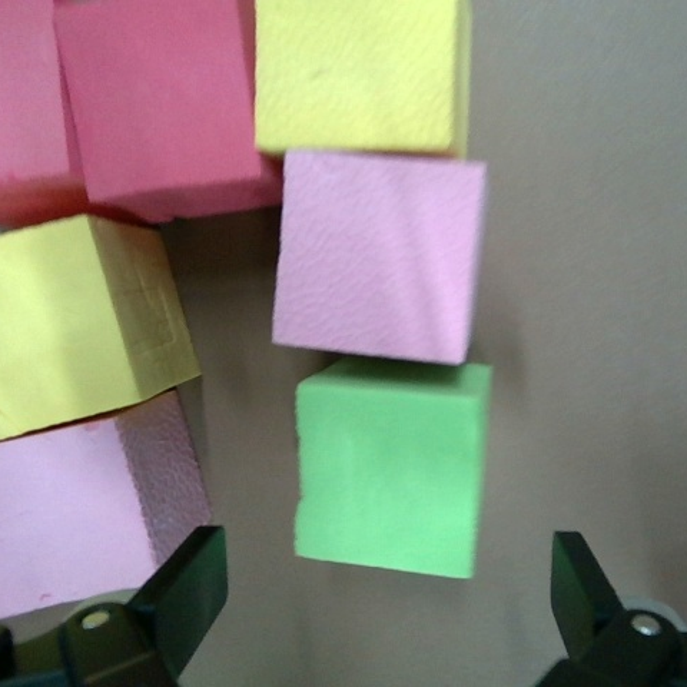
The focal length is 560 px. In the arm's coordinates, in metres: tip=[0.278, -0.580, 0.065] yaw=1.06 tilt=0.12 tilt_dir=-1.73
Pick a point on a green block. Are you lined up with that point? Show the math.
Green block: at (392, 465)
Spot straight below the gripper: (395, 546)
Offset right in the picture ~ 0.000 m
Offset up in the picture ~ 0.026 m
Picture right, in the arm's axes = (cos(yaw), sin(yaw)) = (cos(1.06), sin(1.06)) = (0.489, 0.872)
Picture up, in the arm's axes = (-sin(yaw), cos(yaw)) = (-0.872, 0.489)
Move = offset right * picture right + offset up * picture up = 0.000 * (0.489, 0.872) + 0.026 * (-0.872, 0.489) = (-0.023, 0.013) m
Goal = tip + move = (0.278, -0.580) + (-0.023, 0.013) = (0.255, -0.567) m
Length of the move = sqrt((-0.023)**2 + 0.013**2) = 0.026 m
Lined up (within 0.02 m)? 0.026 >= 0.02, so no
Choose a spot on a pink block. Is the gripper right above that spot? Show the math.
Pink block: at (378, 258)
Spot straight below the gripper: (395, 546)
Offset right in the picture ~ -0.003 m
Offset up in the picture ~ 0.089 m
Picture right, in the arm's axes = (cos(yaw), sin(yaw)) = (cos(1.06), sin(1.06)) = (0.489, 0.872)
Picture up, in the arm's axes = (-sin(yaw), cos(yaw)) = (-0.872, 0.489)
Move = offset right * picture right + offset up * picture up = -0.003 * (0.489, 0.872) + 0.089 * (-0.872, 0.489) = (-0.079, 0.041) m
Goal = tip + move = (0.278, -0.580) + (-0.079, 0.041) = (0.199, -0.539) m
Length of the move = sqrt((-0.079)**2 + 0.041**2) = 0.089 m
Lined up (within 0.02 m)? 0.089 >= 0.02, so no
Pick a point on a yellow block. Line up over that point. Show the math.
Yellow block: at (361, 72)
Spot straight below the gripper: (395, 546)
Offset right in the picture ~ -0.006 m
Offset up in the picture ~ 0.141 m
Picture right, in the arm's axes = (cos(yaw), sin(yaw)) = (cos(1.06), sin(1.06)) = (0.489, 0.872)
Picture up, in the arm's axes = (-sin(yaw), cos(yaw)) = (-0.872, 0.489)
Move = offset right * picture right + offset up * picture up = -0.006 * (0.489, 0.872) + 0.141 * (-0.872, 0.489) = (-0.126, 0.064) m
Goal = tip + move = (0.278, -0.580) + (-0.126, 0.064) = (0.152, -0.516) m
Length of the move = sqrt((-0.126)**2 + 0.064**2) = 0.141 m
Lined up before the move (within 0.02 m)? 0.141 >= 0.02, so no
